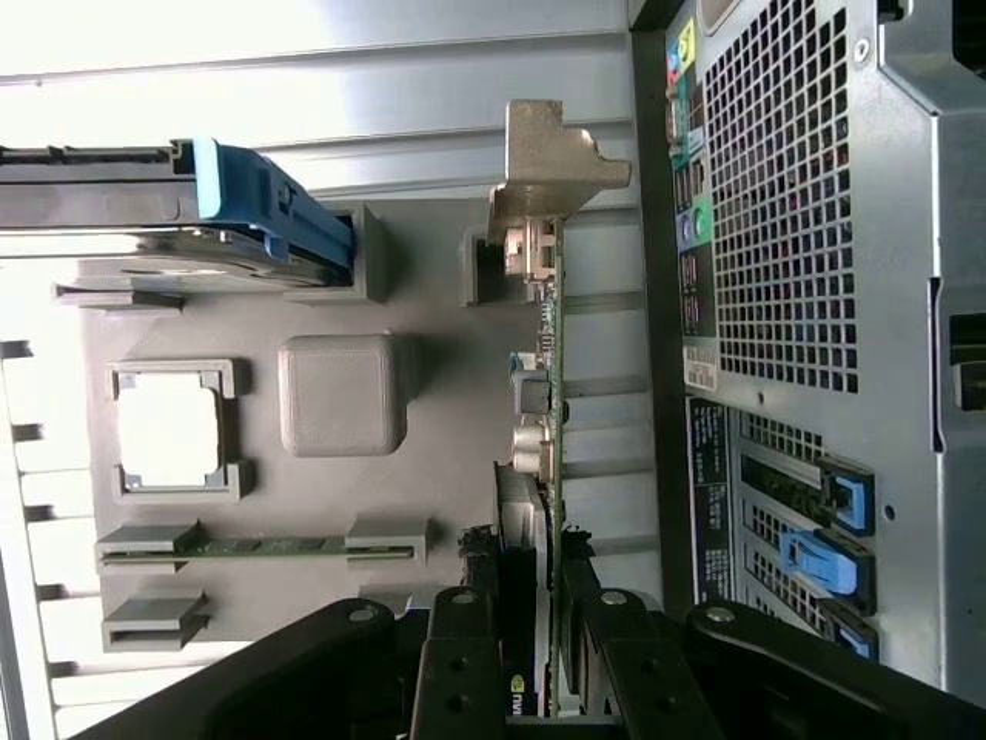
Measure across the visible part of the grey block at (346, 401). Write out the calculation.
Real size ≈ 2.8 cm
Opposite edges: (345, 337), (347, 456)
Size in pixels = √((347 − 345)² + (456 − 337)²) = 119 px
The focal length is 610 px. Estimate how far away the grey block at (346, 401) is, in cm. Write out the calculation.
Depth = focal length × real size / size in pixels = 610 × 2.8 / 119 = 14.4 cm
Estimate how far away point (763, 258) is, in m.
0.19
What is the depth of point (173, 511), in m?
0.28
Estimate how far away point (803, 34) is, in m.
0.16
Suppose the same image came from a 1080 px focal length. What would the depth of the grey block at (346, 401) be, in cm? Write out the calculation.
Depth = focal length × real size / size in pixels = 1080 × 2.8 / 119 = 25.4 cm
